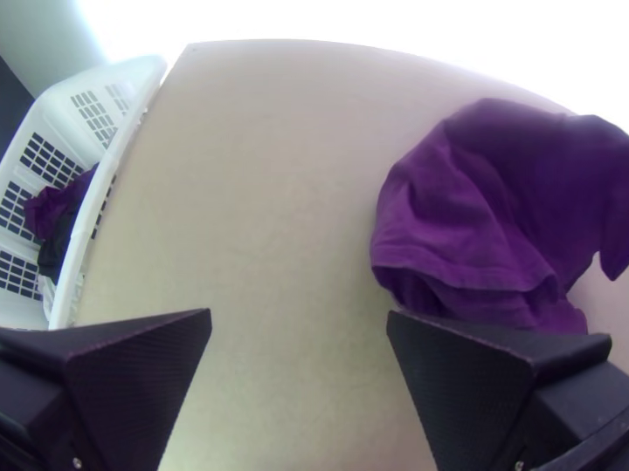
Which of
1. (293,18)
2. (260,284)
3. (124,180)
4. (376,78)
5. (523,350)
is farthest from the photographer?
(293,18)

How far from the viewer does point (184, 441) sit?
0.221 meters

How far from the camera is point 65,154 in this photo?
1.724 ft

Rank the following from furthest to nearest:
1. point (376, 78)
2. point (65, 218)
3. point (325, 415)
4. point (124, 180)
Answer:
1. point (65, 218)
2. point (376, 78)
3. point (124, 180)
4. point (325, 415)

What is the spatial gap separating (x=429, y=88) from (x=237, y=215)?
1.092 ft

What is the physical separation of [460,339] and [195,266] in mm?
270

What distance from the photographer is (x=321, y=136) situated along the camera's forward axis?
1.139 ft

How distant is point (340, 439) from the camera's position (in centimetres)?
23.0

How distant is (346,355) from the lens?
0.852 ft

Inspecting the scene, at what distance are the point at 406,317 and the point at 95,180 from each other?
0.373m

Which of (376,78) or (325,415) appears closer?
(325,415)

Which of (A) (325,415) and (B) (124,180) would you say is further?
(B) (124,180)

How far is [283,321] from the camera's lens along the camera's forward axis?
0.270 metres

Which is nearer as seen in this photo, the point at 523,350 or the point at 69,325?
the point at 523,350

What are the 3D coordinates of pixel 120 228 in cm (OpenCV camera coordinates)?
(-22.5, -0.9, 29.8)

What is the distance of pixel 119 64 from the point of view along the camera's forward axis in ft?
1.317

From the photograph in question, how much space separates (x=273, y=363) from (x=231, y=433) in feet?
0.271

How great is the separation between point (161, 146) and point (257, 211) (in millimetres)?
167

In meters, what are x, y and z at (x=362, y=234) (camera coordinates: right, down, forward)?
(0.048, -0.001, 0.303)

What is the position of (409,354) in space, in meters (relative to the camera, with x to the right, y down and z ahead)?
(0.032, 0.040, 0.093)

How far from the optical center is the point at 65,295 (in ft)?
0.811

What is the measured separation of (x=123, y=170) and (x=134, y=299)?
0.173 meters

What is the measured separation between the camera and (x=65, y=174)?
53.6cm
